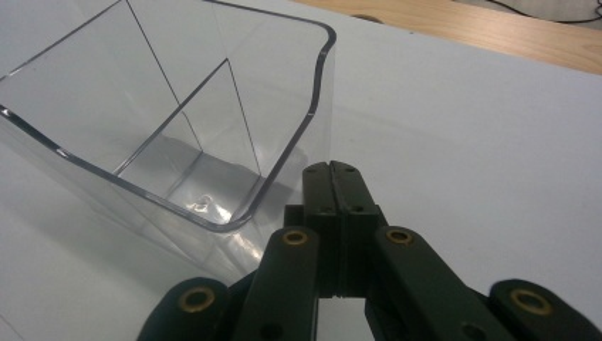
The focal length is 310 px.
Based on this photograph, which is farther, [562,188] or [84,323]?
[562,188]

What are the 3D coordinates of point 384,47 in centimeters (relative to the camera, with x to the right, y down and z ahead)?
(6.6, -9.7, 24.3)

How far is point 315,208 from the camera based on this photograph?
0.268 ft

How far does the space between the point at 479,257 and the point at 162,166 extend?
0.187 meters

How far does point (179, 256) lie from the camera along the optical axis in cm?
15.8

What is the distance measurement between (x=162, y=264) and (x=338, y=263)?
0.113 meters

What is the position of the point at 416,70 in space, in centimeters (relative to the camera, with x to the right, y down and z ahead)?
(8.6, -7.3, 22.7)

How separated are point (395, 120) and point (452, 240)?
0.084 metres

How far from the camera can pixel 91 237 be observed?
0.545 ft

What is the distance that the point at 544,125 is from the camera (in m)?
0.193

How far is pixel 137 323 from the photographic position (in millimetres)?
141

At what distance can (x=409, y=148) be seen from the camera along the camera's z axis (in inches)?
7.42

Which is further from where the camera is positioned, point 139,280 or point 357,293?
point 139,280

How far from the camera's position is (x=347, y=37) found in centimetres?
25.3

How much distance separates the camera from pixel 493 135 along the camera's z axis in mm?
191

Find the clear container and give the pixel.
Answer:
(91, 171)

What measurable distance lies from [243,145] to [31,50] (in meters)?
0.230

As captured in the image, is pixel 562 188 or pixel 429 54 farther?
pixel 429 54
